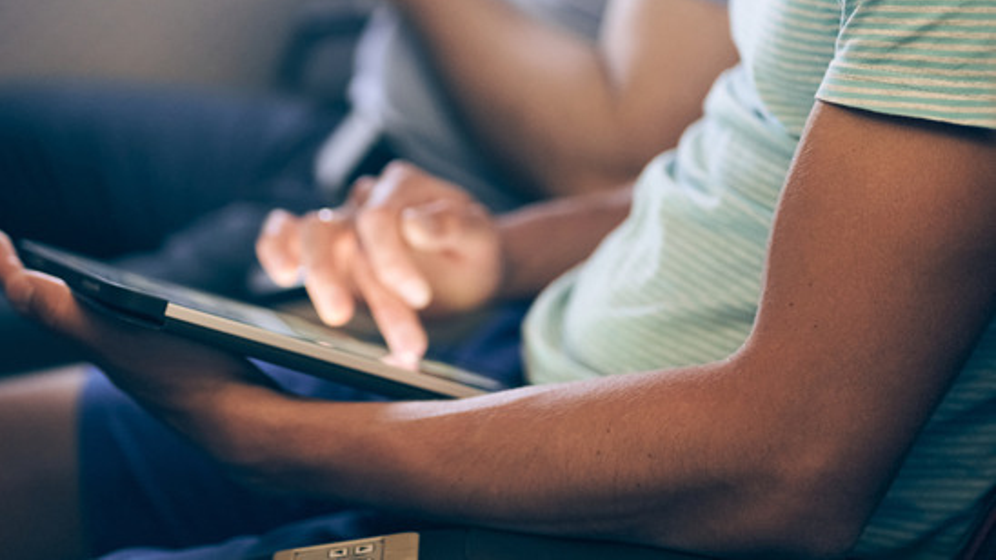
Input: Estimate depth: the spot at pixel (x=618, y=395). Use inches.
Output: 29.5
Input: Depth to the tablet at pixel (x=251, y=330), please. Use inches.
Output: 29.6
Input: From where this photo was taken, how far away is the spot at pixel (x=824, y=217) in inches?
Output: 27.6
Input: what is distance between the tablet at pixel (x=251, y=330) and the spot at pixel (x=186, y=406)
Use inches.
Output: 2.5
Input: So how far away from us is the spot at pixel (x=186, y=406) in this picture in inches?
Output: 31.1
